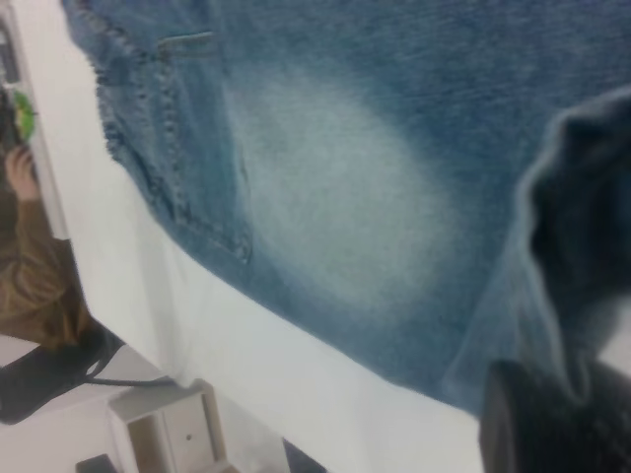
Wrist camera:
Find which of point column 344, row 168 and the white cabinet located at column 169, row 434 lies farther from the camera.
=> the white cabinet located at column 169, row 434
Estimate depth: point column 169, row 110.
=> 37.6 centimeters
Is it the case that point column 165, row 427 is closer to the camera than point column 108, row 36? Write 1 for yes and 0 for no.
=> 0
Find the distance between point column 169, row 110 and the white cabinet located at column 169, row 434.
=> 307.2 centimeters
